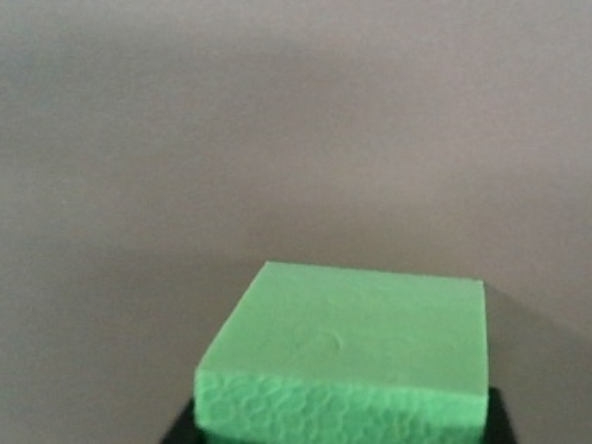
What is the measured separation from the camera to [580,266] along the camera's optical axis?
0.541ft

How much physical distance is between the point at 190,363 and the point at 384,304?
6.8 centimetres

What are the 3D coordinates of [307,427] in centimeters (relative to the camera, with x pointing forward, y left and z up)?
(13.3, -0.3, -4.1)

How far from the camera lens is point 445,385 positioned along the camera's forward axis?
0.128 meters

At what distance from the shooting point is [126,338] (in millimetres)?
201

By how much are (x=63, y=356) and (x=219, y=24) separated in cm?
11.1

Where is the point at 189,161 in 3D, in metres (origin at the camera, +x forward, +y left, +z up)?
(0.178, 0.028, 0.016)

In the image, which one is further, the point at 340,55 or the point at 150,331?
the point at 150,331

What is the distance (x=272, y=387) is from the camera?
131mm

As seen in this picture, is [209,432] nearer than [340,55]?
Yes

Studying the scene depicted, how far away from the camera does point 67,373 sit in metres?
0.210

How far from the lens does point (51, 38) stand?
0.175 meters

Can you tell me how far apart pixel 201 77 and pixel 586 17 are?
0.314 ft

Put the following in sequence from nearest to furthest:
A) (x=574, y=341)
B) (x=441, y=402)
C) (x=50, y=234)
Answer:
(x=441, y=402) < (x=574, y=341) < (x=50, y=234)

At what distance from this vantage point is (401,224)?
0.564ft

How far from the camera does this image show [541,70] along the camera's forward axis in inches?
5.94

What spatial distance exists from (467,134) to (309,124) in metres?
0.040
